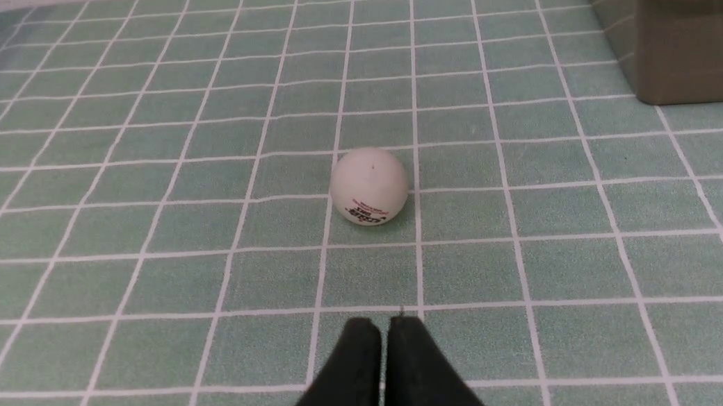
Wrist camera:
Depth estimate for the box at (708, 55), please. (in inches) The depth is 14 inches.
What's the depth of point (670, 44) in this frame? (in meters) Point (670, 44) sits about 0.35 meters away.
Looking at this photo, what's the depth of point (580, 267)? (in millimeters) 302 millimeters.
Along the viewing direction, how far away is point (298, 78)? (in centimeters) It's 45 centimeters away.
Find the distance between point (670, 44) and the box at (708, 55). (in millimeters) Estimated: 23 millimeters.
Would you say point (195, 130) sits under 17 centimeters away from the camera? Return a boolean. false
